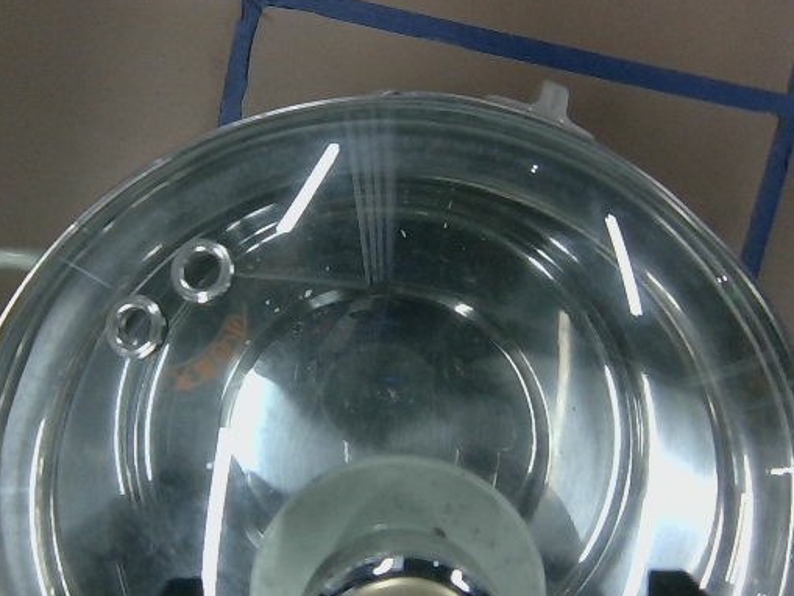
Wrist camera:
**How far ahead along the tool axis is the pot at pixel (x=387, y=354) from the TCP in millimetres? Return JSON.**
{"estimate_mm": 83}

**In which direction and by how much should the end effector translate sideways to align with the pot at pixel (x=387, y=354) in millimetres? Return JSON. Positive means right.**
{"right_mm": -6}

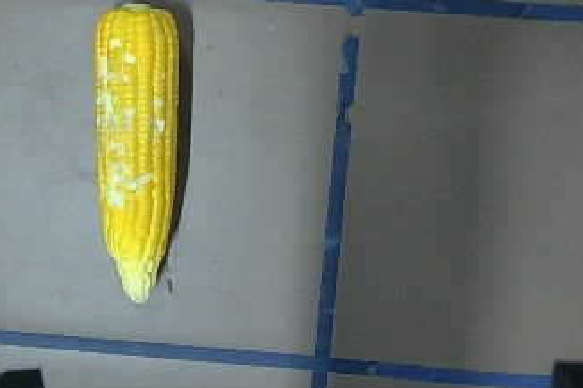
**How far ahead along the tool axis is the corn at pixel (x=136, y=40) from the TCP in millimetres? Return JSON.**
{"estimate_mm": 327}

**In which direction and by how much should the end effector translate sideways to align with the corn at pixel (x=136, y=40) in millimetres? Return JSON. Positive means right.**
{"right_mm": -65}

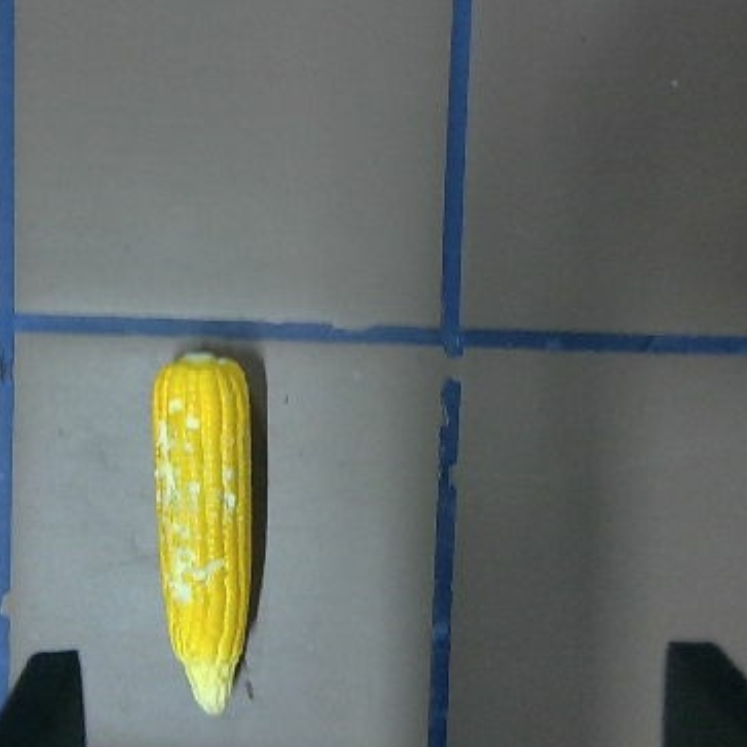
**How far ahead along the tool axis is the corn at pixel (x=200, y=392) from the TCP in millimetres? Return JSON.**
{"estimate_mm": 311}

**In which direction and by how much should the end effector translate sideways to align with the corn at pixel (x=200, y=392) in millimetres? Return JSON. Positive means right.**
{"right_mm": -58}

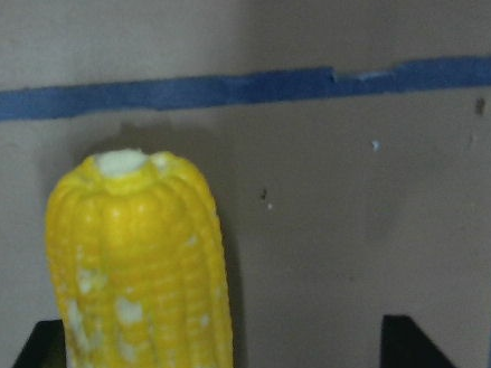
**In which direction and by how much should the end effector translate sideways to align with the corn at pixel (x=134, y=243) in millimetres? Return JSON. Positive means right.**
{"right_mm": -24}

